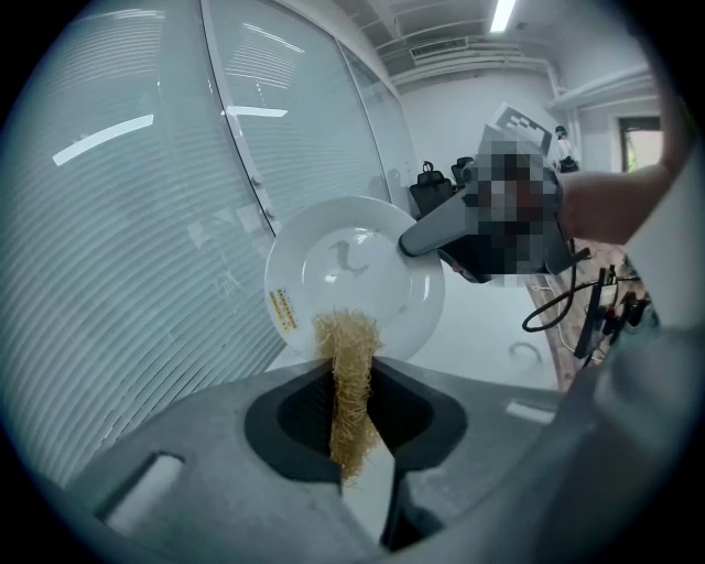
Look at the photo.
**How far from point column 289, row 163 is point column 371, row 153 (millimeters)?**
~799 millimeters

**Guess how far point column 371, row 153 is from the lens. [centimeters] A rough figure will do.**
~100 centimeters

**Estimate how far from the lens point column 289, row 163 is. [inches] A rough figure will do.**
~18 inches

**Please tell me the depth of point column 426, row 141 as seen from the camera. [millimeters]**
~2352 millimeters

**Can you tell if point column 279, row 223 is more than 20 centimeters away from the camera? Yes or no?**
yes

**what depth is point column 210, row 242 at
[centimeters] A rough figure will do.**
~31 centimeters

